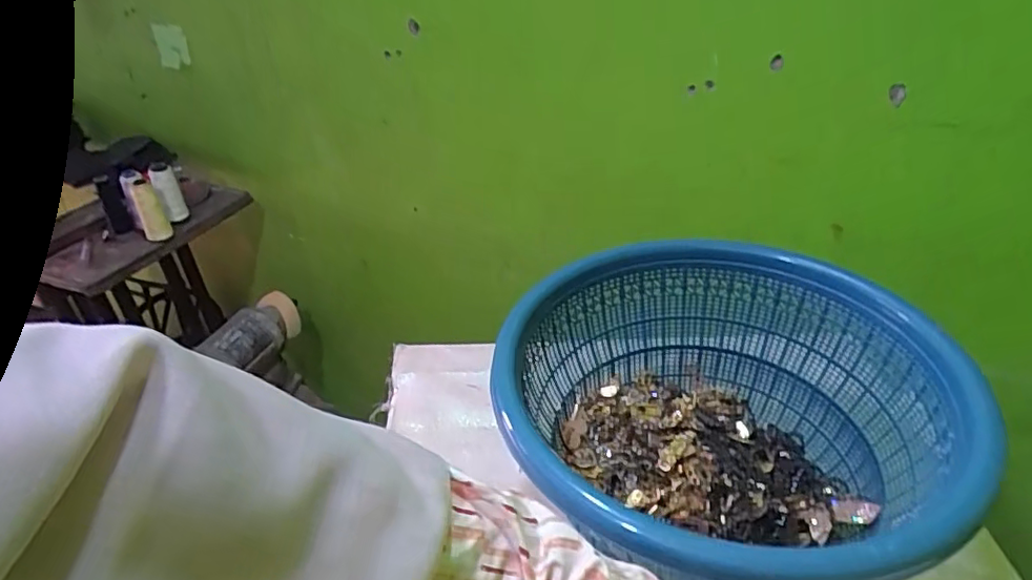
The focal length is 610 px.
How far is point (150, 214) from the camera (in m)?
1.131
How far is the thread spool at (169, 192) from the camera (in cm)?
119.2
